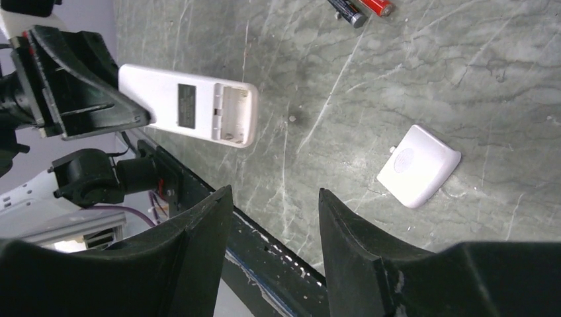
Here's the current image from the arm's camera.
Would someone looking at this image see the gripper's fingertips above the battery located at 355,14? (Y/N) N.
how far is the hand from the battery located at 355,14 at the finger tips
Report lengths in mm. The separation between the fingertips and the battery located at 355,14 measures 140 mm.
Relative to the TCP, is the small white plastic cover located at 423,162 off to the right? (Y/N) Y
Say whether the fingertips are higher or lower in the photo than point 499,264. The fingertips are higher in the photo.
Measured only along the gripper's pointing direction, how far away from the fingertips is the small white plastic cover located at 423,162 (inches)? The axial distance from the jaws to the small white plastic cover located at 423,162 is 1.3 in.
